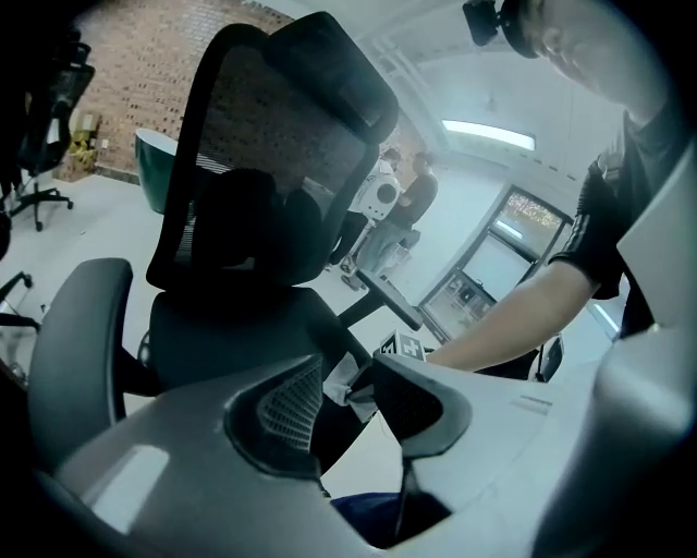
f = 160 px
the cloth at column 339, row 377 depth estimate - 0.37 m.
greater camera distance (the spot at pixel column 450, row 334, the spot at pixel column 320, row 266) - The spot at pixel column 450, row 334.
distance camera to the spot at pixel column 457, row 312 - 2.28 m.
greater camera distance (the spot at pixel column 456, row 198, the spot at pixel column 326, row 148) - The spot at pixel column 456, row 198.
the spot at pixel column 448, row 193 depth estimate - 2.24 m.
true distance the cloth at column 339, row 377 to the spot at pixel column 430, row 253 - 2.49 m.
